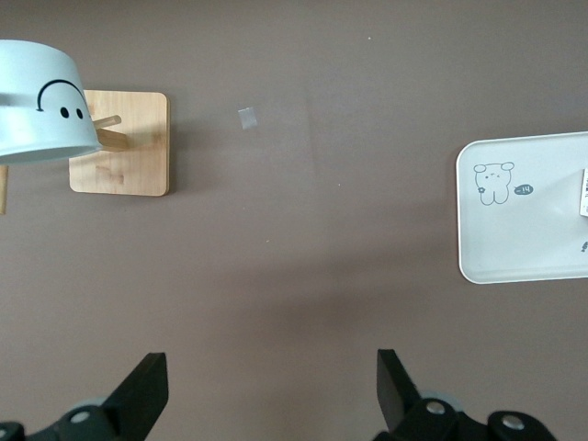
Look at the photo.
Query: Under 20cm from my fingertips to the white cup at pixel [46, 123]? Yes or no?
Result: No
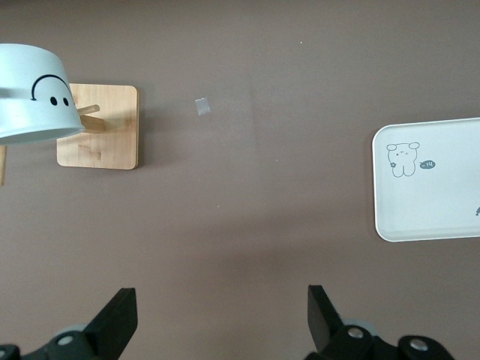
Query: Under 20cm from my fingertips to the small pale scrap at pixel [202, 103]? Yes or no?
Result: No
